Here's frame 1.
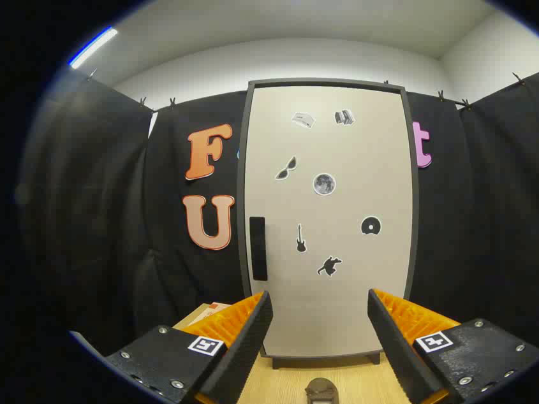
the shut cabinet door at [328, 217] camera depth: 38.9 centimeters
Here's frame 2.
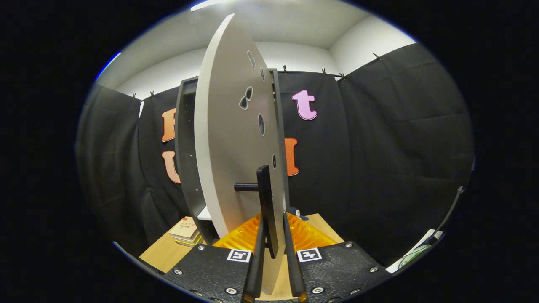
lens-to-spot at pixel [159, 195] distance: 78.4 centimeters
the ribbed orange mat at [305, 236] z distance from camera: 8.6 centimeters
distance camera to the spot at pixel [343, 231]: 112.0 centimeters
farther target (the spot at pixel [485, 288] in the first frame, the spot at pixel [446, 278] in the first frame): the spot at pixel [446, 278] in the first frame
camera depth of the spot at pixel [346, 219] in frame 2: 112.6 centimeters
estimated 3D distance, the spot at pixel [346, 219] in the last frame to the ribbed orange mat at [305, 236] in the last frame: 142.0 centimeters
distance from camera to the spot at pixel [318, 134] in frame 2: 107.7 centimeters
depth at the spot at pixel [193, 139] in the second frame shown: 49.5 centimeters
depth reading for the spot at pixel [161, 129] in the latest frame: 78.9 centimeters
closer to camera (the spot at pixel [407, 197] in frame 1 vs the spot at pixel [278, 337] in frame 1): the spot at pixel [407, 197] in frame 1
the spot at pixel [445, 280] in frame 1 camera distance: 82.9 centimeters
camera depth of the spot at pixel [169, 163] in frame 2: 80.4 centimeters
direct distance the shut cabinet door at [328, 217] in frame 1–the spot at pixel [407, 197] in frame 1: 17.4 centimeters
